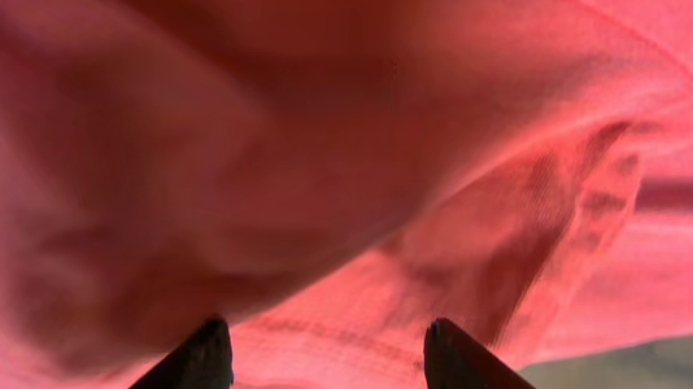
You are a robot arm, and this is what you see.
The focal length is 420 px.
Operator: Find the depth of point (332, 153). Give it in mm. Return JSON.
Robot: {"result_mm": 105}
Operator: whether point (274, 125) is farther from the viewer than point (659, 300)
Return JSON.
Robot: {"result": false}
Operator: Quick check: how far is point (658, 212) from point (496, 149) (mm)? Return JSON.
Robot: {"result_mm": 61}
